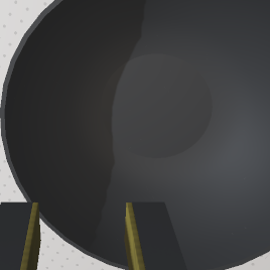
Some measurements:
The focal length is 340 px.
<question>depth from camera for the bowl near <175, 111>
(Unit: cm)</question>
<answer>around 26 centimeters</answer>
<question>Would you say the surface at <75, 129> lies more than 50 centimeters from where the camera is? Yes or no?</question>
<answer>no</answer>
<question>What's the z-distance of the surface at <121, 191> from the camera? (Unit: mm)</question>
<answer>around 268 millimeters</answer>
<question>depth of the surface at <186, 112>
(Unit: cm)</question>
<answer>around 26 centimeters</answer>
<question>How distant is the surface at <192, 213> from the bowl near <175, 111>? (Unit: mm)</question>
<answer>around 73 millimeters</answer>
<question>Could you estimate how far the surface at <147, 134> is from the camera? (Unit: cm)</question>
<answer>around 26 centimeters</answer>
